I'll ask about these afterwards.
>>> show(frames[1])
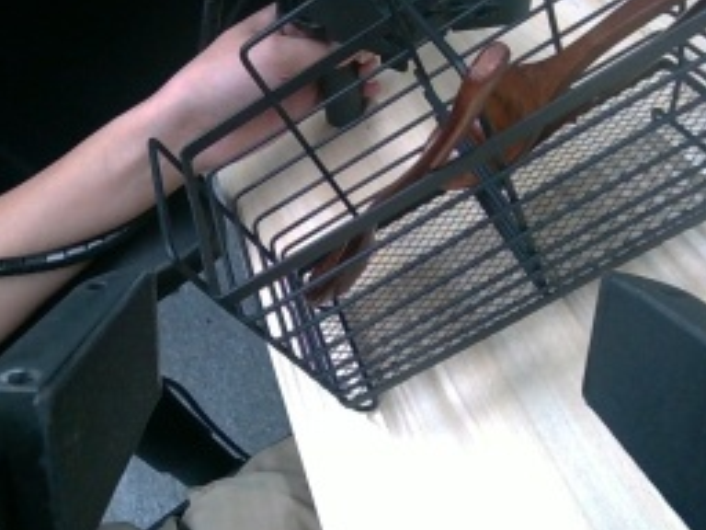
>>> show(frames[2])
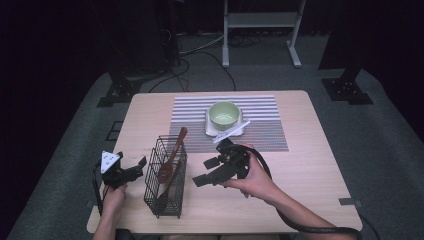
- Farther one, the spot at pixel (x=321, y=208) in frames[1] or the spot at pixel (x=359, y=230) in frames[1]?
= spot at pixel (x=321, y=208) in frames[1]
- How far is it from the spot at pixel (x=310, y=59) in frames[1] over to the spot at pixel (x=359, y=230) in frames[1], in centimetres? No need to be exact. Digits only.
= 17
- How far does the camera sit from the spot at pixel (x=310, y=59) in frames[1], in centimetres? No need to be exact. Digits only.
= 32
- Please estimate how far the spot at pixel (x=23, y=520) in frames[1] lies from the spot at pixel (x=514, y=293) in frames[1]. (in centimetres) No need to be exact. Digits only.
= 25
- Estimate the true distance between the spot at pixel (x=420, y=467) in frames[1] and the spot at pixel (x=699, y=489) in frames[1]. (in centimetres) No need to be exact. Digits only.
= 20
